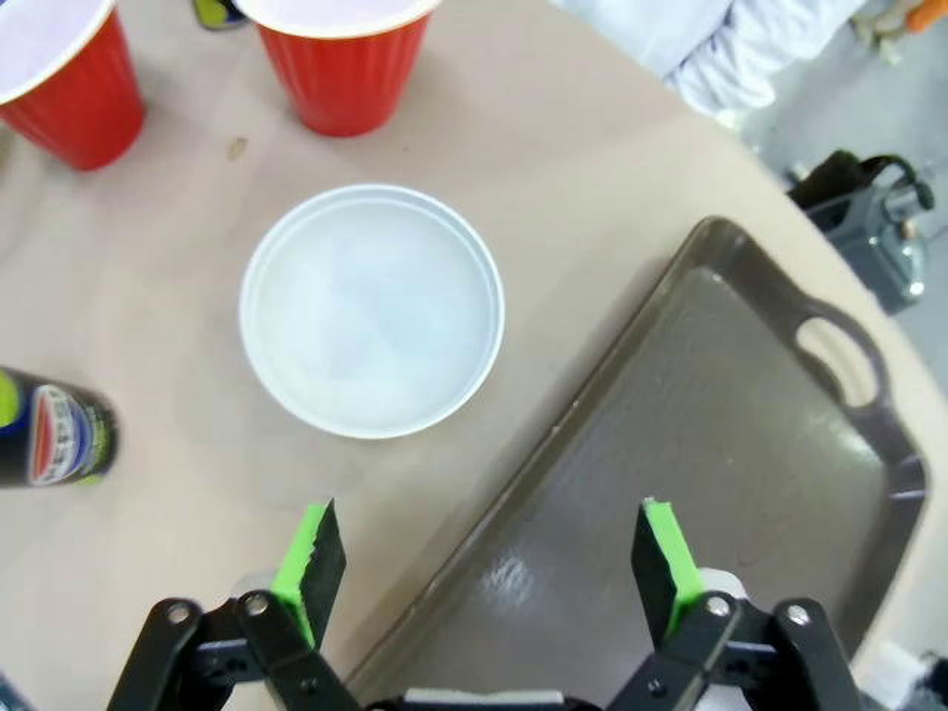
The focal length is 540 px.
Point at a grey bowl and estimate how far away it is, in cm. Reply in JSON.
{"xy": [372, 310], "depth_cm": 27.0}
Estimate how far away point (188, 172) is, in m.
0.263
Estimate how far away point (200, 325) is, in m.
0.253
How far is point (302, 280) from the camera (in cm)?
26.4
